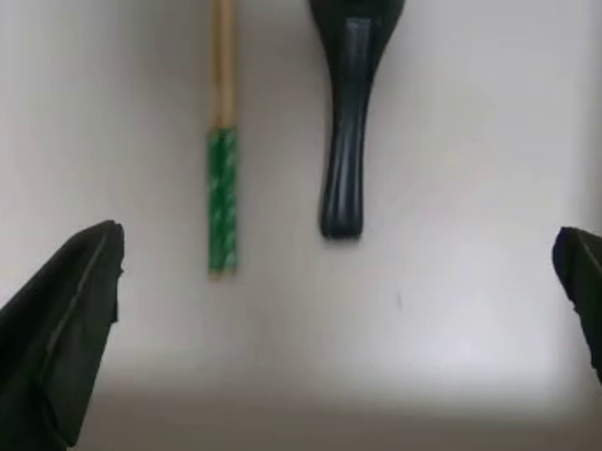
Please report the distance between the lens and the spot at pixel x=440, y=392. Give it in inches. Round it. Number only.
12

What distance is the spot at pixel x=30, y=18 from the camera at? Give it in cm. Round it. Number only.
29

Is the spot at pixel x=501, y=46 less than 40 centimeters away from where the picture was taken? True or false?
true

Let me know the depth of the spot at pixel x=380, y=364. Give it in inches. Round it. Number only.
12

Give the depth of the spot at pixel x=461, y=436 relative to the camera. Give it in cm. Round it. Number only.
32

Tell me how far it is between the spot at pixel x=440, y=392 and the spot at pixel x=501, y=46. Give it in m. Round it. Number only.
0.19

